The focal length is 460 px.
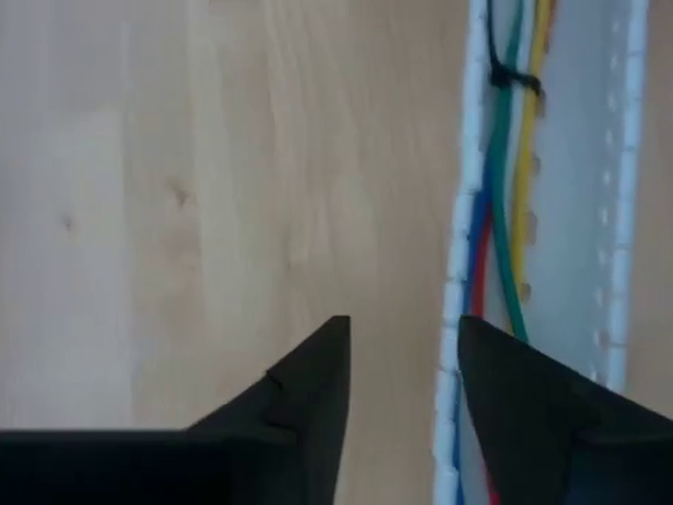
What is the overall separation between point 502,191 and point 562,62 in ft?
0.19

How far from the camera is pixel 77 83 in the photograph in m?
0.25

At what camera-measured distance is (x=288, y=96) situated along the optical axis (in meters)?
0.21

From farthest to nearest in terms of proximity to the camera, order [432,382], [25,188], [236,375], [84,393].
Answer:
[25,188] → [84,393] → [236,375] → [432,382]

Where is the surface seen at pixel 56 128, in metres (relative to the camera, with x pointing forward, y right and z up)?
(0.255, -0.150, 0.067)

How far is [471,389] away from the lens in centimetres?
9.3

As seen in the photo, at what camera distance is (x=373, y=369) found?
0.19 meters

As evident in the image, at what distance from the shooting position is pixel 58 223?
24.8 cm

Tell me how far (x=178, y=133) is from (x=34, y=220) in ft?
0.32

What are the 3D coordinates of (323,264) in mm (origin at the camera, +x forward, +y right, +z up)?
(198, -5, -5)

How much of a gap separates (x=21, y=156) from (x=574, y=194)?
0.28 metres

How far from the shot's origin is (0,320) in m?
0.25

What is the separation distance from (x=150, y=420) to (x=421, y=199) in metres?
0.16

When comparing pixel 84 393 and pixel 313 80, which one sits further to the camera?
pixel 84 393

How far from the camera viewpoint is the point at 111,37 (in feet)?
0.82

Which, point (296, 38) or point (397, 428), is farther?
point (296, 38)

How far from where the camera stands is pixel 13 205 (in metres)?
0.26

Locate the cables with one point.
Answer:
(499, 181)
